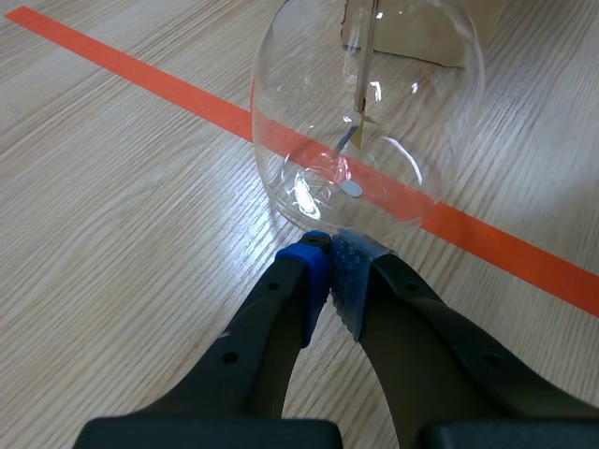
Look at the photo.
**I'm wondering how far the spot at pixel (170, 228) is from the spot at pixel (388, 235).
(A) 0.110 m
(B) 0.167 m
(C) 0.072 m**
A

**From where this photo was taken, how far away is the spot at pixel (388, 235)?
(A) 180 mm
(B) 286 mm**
A

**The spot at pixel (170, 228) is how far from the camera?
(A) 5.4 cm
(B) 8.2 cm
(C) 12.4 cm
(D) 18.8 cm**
D

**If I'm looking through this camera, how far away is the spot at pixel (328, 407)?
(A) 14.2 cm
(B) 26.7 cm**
A

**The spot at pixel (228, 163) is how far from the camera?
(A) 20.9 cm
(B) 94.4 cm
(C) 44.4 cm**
A

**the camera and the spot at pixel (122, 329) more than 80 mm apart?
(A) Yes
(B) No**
A

